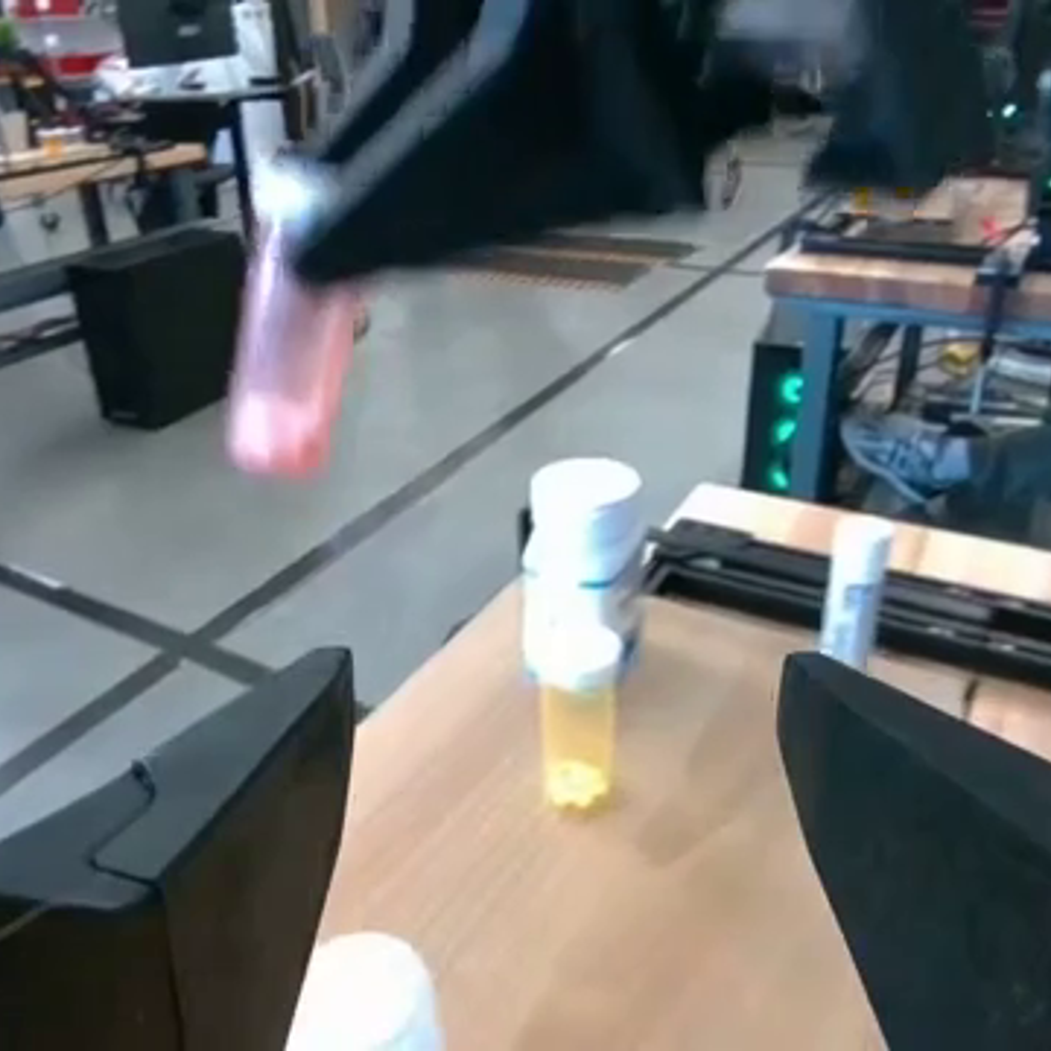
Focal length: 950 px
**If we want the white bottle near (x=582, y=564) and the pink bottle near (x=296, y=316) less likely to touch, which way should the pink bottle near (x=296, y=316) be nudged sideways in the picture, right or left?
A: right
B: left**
B

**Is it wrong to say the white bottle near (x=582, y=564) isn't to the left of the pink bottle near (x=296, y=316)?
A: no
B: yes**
A

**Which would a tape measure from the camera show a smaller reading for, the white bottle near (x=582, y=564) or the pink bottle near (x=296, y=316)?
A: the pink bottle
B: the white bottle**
A

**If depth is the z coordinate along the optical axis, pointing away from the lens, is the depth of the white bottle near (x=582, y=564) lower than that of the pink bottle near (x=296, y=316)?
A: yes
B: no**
B

